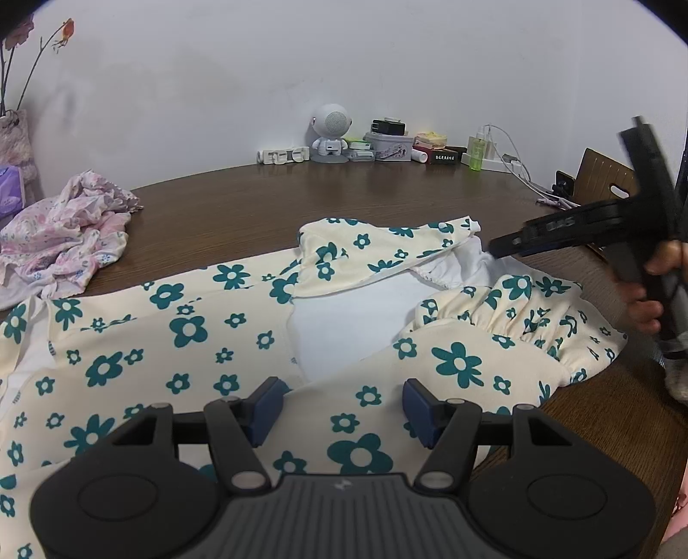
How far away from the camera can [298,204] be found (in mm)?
410

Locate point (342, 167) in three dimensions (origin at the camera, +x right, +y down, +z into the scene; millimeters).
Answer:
(0, -296, 609)

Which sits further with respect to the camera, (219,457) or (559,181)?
(559,181)

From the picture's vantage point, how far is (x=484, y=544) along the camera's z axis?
40mm

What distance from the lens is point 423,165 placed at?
2.270 feet

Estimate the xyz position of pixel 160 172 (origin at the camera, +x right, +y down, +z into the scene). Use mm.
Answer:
(-368, -281, 527)

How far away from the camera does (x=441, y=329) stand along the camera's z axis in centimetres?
19.4

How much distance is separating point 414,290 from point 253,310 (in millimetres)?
128

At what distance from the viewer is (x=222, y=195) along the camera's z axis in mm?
440

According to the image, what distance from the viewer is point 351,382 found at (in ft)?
0.56

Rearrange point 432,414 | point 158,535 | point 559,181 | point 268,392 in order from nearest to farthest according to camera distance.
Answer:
point 158,535 → point 432,414 → point 268,392 → point 559,181

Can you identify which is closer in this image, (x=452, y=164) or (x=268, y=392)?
(x=268, y=392)

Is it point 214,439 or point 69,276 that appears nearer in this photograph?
point 214,439

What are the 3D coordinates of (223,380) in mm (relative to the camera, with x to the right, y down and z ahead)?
(-68, 39, 173)

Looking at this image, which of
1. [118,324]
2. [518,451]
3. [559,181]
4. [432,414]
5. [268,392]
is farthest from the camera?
[559,181]

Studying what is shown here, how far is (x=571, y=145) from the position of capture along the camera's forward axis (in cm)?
111.8

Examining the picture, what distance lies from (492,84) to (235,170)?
84.2 centimetres

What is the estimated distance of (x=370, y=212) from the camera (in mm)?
400

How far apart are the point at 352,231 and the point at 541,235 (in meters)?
0.17

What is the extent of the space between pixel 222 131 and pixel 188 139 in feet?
0.24

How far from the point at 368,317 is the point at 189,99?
57.9cm

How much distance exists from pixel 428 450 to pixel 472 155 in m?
0.82

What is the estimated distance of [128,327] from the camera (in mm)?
192
